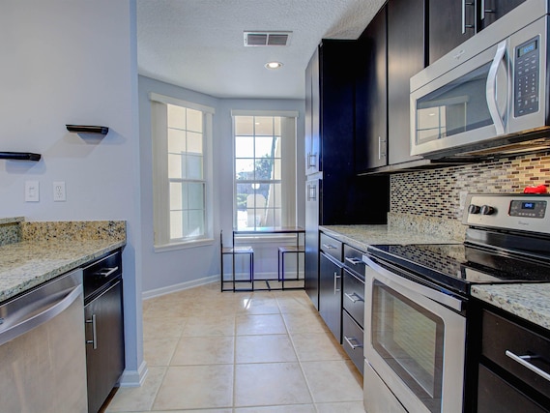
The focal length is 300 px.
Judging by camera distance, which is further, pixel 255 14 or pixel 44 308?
pixel 255 14

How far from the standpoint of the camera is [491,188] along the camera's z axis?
164 cm

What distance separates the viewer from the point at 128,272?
1.85 metres

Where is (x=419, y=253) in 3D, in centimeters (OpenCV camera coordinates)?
(66, 22, 142)

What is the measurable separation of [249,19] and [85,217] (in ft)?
6.12

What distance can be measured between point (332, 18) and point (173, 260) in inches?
121

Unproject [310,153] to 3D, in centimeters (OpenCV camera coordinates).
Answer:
(35, -52, 296)

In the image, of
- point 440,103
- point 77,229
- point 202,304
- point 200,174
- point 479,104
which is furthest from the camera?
point 200,174

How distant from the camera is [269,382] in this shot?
1.92 m

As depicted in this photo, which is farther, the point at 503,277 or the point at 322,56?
the point at 322,56

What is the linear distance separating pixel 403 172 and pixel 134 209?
1993mm

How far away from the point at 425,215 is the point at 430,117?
0.85 metres

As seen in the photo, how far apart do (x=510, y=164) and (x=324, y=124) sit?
139cm

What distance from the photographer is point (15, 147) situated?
175 cm

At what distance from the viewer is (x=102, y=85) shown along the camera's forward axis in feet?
5.87

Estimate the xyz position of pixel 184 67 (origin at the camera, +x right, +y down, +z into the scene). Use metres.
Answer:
(-0.97, -1.48, 3.15)

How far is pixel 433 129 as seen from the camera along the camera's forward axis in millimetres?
1532

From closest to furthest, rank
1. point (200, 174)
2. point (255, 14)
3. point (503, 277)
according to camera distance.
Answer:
1. point (503, 277)
2. point (255, 14)
3. point (200, 174)

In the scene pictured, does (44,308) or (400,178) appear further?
(400,178)

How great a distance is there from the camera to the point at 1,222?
62.8 inches

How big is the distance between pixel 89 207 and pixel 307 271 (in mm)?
2185

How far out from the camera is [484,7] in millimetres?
1245

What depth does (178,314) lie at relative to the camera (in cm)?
300
